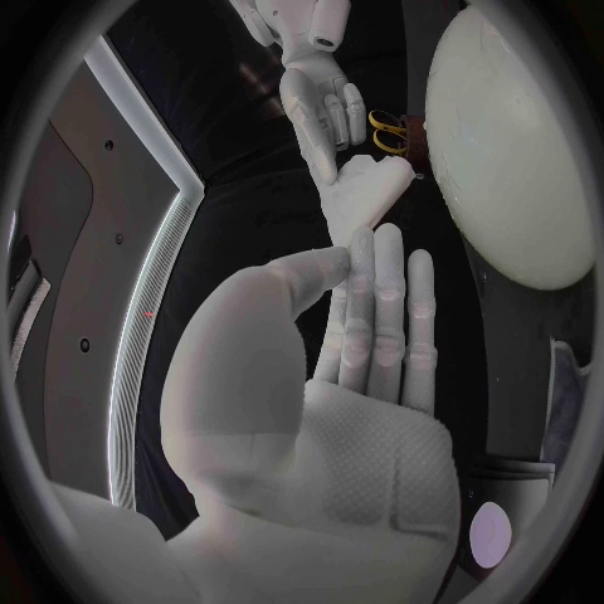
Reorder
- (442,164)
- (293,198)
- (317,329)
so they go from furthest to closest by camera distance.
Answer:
(293,198), (317,329), (442,164)

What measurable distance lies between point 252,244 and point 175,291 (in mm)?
664

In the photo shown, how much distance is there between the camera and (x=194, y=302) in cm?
88.8

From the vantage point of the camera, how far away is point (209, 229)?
1.050m

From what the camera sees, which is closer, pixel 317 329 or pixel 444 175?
pixel 444 175

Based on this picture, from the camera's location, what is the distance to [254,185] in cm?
101.0

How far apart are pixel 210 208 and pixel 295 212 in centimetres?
78.0

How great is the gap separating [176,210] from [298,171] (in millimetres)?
980

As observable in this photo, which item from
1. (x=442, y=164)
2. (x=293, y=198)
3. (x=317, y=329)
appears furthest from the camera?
(x=293, y=198)

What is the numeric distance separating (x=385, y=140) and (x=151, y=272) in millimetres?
1411

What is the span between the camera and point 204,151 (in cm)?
99.3

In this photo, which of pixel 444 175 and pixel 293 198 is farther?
pixel 293 198

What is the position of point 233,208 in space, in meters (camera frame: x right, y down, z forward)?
(-0.471, -0.504, 1.019)

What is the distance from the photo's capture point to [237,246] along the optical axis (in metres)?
0.893

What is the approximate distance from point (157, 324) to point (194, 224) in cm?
67.9

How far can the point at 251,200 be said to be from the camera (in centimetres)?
97.3

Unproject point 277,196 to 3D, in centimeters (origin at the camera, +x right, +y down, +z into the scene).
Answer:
(-15.3, -48.1, 89.7)

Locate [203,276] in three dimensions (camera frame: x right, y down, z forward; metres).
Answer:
(-0.609, -0.129, 0.925)

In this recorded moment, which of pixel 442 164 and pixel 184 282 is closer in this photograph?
pixel 442 164

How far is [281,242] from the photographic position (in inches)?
31.06

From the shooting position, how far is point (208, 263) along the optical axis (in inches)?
37.09

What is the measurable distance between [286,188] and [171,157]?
0.982 metres

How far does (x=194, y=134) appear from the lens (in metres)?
0.867
